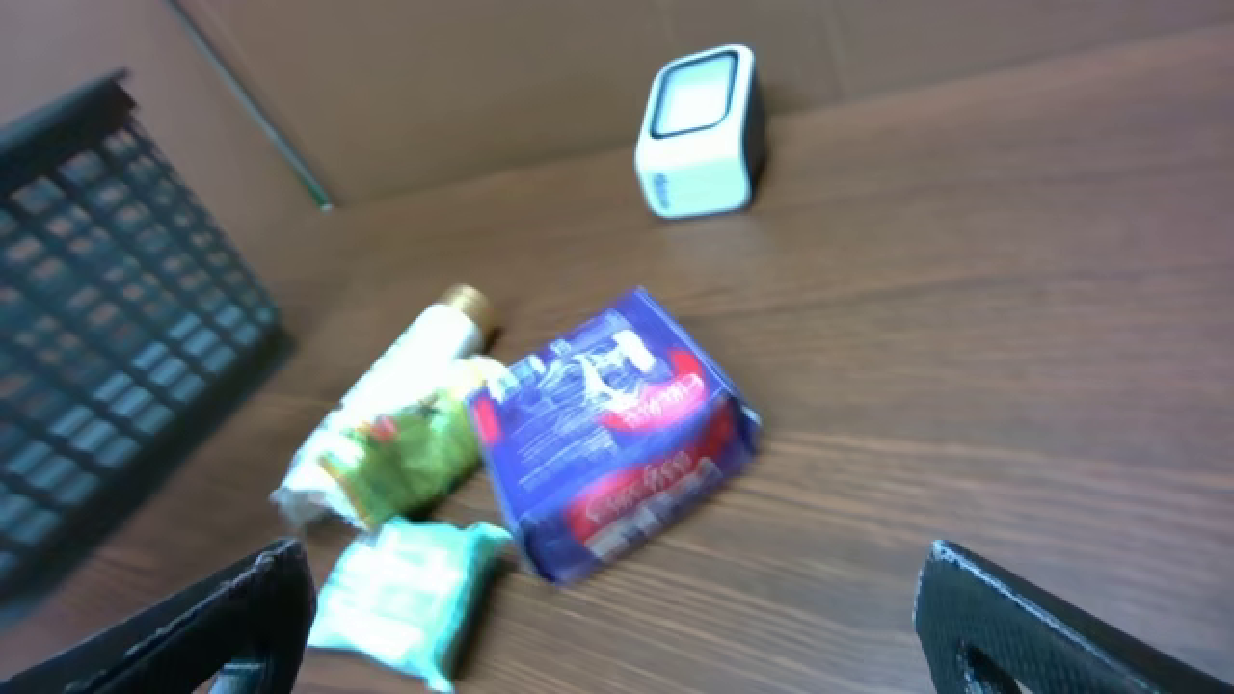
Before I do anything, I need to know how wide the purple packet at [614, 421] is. ~122 mm
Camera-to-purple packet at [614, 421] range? ~302 mm
